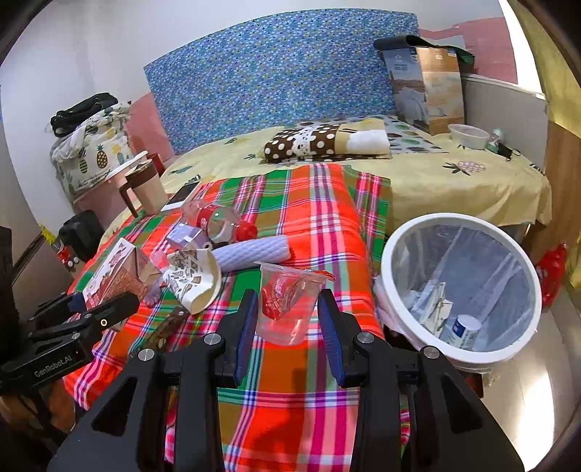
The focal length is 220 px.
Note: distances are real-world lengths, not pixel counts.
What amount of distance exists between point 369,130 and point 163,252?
75.4 cm

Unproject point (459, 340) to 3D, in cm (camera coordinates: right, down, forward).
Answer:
(25.3, 14.3, 22.6)

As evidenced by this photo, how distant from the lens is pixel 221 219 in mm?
312

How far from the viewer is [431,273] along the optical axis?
33.2 centimetres

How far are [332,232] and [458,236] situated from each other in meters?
0.21

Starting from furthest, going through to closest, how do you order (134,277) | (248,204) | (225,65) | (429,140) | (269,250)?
(225,65)
(429,140)
(248,204)
(269,250)
(134,277)

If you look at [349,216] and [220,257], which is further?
[349,216]

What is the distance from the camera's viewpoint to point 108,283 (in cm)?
13.4

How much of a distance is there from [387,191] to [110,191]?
129.9 cm

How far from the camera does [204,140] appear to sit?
1.41m

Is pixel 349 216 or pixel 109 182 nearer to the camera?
pixel 349 216

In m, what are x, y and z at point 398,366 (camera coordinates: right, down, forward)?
(0.041, 0.045, 0.063)

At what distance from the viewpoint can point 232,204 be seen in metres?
0.43

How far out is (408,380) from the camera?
6.0 centimetres

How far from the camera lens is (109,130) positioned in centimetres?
83.9

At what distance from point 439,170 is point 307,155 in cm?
46.7

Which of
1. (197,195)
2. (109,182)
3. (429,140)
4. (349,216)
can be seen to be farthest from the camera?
(109,182)

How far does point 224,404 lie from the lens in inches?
5.85

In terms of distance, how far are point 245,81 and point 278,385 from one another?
1.52 metres

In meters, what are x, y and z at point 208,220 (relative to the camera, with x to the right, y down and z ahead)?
(-0.108, -0.029, 0.306)

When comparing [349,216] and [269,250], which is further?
[349,216]

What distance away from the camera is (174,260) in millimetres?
271

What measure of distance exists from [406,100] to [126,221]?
145.1cm
